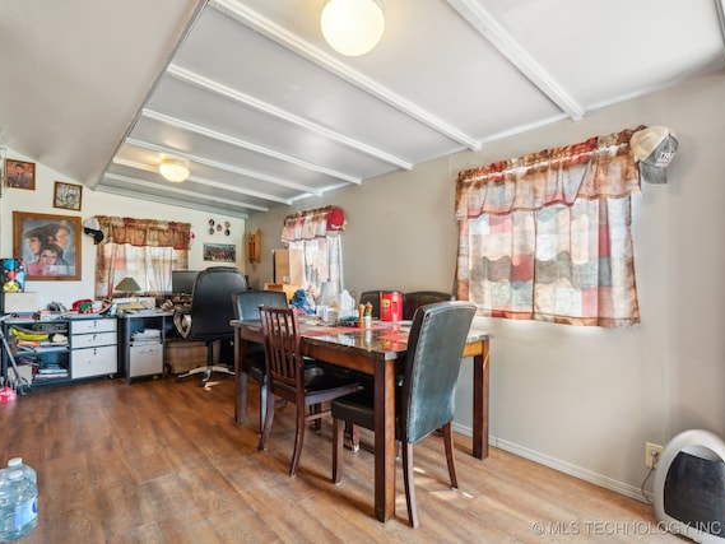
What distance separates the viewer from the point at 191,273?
4.87 meters

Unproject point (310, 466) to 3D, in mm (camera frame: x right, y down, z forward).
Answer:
(-315, 1168, 2213)

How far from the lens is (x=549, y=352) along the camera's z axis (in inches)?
92.9

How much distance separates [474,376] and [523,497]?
0.71 meters

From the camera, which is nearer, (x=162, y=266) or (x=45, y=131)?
(x=45, y=131)

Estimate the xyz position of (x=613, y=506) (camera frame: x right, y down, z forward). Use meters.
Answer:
(1.27, 1.19, 1.91)

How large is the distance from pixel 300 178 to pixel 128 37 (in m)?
2.17

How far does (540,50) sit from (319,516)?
2.39 m

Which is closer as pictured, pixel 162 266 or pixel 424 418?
pixel 424 418

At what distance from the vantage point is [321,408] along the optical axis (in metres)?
2.84

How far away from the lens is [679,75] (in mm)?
1855

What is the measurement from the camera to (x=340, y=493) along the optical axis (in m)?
1.95

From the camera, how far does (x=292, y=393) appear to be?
7.11 ft

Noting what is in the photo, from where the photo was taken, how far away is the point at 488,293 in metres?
2.64

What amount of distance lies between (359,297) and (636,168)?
8.07ft

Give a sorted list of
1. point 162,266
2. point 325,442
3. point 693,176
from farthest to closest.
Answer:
point 162,266 > point 325,442 > point 693,176

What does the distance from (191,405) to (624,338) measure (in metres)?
3.28

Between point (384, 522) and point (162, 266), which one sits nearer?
point (384, 522)

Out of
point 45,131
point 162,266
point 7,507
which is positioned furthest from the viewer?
point 162,266

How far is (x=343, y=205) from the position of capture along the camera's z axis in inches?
157

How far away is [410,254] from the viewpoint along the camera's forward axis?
3.25 m

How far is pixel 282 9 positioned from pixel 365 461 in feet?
7.90

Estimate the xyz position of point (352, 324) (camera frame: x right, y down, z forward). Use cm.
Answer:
(-7, 36, 252)
